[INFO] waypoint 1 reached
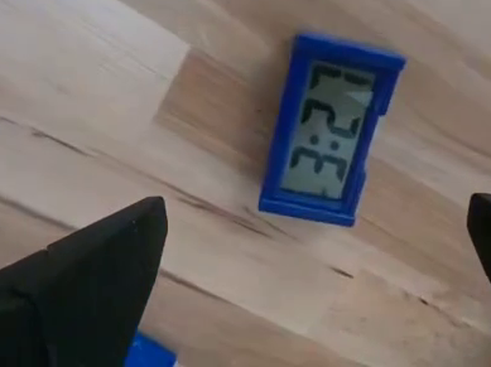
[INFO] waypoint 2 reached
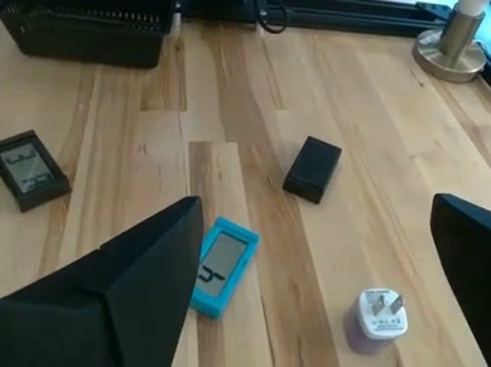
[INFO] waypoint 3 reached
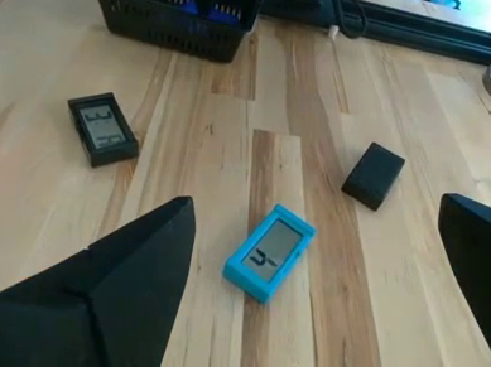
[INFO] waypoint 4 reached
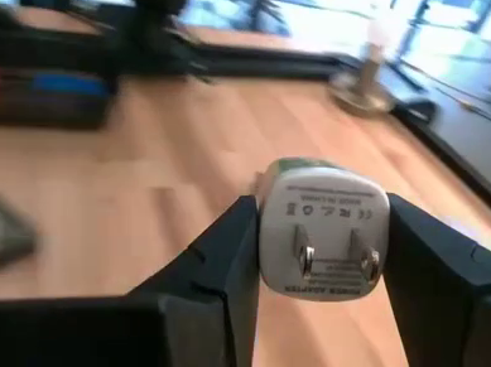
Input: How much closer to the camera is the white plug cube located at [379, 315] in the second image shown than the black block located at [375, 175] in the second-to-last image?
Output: 3.7 inches
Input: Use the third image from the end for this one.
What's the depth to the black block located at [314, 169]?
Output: 14.1 inches
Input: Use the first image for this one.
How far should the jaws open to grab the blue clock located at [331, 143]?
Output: 1.4 inches
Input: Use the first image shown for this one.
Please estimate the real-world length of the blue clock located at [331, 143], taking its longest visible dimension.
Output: 2.6 inches
